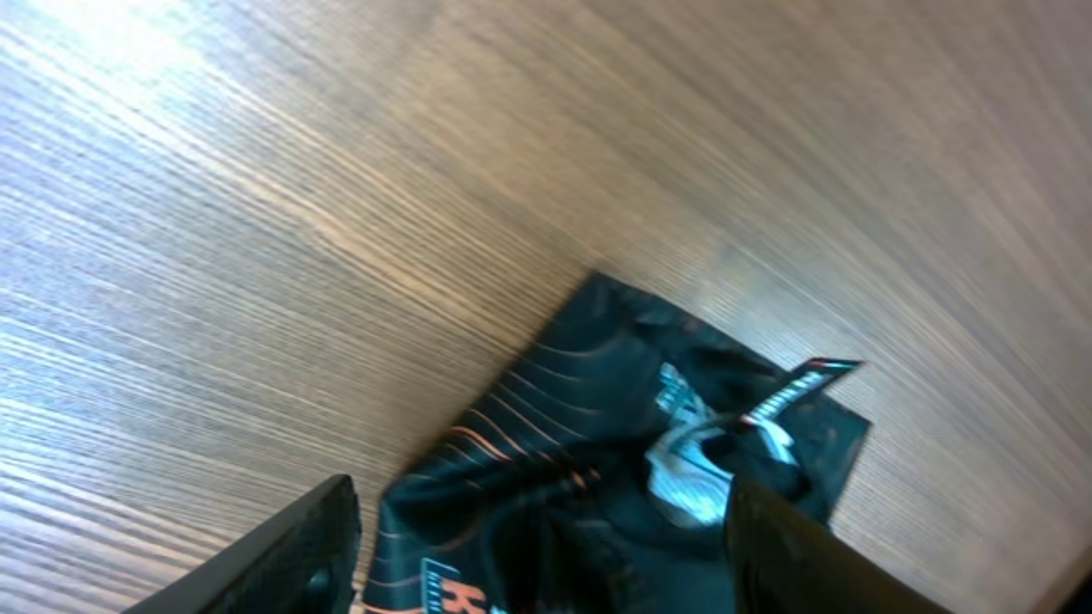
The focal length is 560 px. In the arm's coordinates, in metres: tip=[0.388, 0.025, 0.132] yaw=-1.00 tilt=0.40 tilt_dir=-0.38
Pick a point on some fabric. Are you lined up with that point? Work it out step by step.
Fabric: at (529, 529)
Going straight down, the gripper lands at: (430, 314)
Offset right in the picture ≈ 0.041 m
Offset up in the picture ≈ -0.106 m
Picture right, in the arm's axes = (cos(yaw), sin(yaw)) = (cos(-1.00), sin(-1.00)) = (0.540, -0.841)
Picture up, in the arm's axes = (-sin(yaw), cos(yaw)) = (0.841, 0.540)
Move = offset right × picture right + offset up × picture up = 0.041 × (0.540, -0.841) + (-0.106) × (0.841, 0.540) = (-0.067, -0.092) m
New position = tip + move = (0.388, 0.025) + (-0.067, -0.092) = (0.321, -0.067) m
Distance to move = √((-0.067)² + (-0.092)²) = 0.114 m
Lined up (within 0.02 m)? 0.114 ≥ 0.02, so no
